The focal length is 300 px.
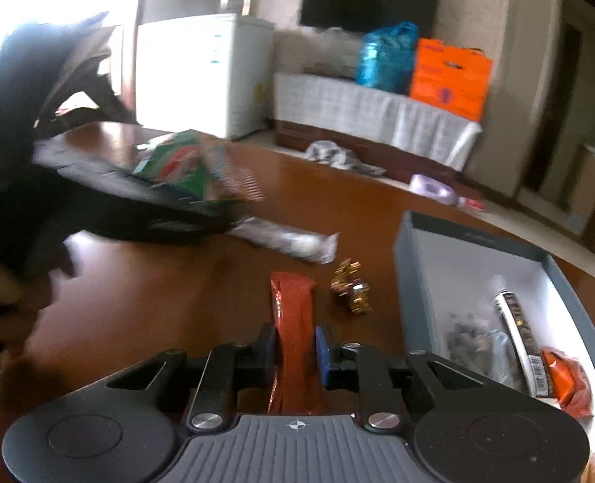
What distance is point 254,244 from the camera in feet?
0.86

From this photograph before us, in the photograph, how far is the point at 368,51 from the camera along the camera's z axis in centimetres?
156.0

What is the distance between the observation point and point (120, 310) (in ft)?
0.58

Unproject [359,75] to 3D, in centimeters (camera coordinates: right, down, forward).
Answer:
(40.1, -109.4, 168.7)

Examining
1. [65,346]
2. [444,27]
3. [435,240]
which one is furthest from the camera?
[444,27]

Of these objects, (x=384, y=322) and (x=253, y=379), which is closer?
(x=253, y=379)

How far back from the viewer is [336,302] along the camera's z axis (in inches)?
8.52

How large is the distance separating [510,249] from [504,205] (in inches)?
87.55

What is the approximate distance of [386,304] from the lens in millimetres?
219

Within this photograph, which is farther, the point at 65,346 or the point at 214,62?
the point at 214,62

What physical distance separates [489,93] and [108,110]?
2378mm

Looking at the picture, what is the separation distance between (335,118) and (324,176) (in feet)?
5.24

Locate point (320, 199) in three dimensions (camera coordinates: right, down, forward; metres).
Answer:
(0.027, -0.049, 0.342)

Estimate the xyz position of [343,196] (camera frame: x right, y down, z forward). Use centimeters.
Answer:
(5.6, -5.5, 35.4)

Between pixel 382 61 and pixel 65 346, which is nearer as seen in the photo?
pixel 65 346

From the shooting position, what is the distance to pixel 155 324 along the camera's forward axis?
0.573 feet

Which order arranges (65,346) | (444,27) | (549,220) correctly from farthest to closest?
(549,220)
(444,27)
(65,346)

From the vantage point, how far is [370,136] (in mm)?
1772

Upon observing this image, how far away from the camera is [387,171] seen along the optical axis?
6.058 ft

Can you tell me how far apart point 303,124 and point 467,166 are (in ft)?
4.17

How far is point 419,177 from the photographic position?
66.05 inches

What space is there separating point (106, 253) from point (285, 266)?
162mm

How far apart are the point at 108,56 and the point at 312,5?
1.55 metres
